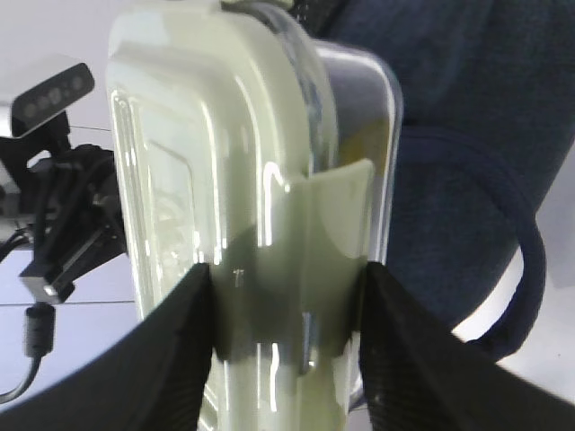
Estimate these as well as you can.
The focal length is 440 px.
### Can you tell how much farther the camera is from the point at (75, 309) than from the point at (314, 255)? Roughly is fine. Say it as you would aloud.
one hundred one centimetres

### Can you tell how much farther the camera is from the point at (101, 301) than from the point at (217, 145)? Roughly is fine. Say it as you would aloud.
one hundred two centimetres

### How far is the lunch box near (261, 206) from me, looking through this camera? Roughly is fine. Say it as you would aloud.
nine centimetres

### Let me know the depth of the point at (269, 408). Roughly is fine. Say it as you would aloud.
eleven centimetres

